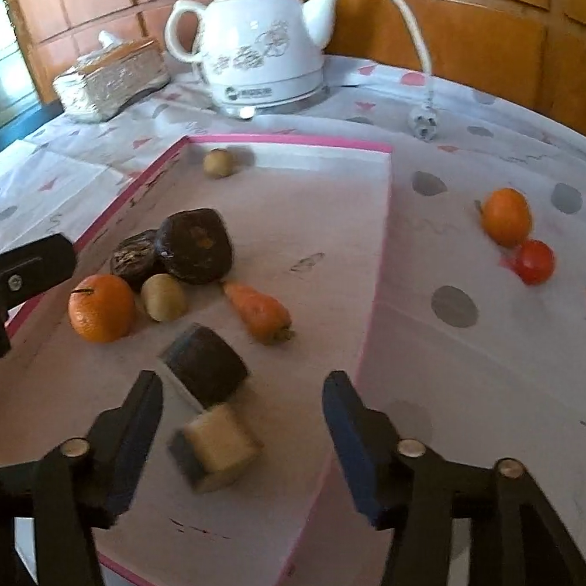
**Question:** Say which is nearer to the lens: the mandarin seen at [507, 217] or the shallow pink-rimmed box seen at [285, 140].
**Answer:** mandarin

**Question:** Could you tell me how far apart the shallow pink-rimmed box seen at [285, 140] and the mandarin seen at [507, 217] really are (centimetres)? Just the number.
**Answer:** 18.1

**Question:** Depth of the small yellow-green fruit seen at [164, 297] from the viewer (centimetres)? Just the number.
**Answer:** 18.9

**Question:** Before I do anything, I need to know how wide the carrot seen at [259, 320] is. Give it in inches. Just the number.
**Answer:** 0.8

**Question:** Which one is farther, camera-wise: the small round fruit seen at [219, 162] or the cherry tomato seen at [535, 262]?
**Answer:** small round fruit

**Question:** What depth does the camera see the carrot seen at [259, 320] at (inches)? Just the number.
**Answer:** 6.7

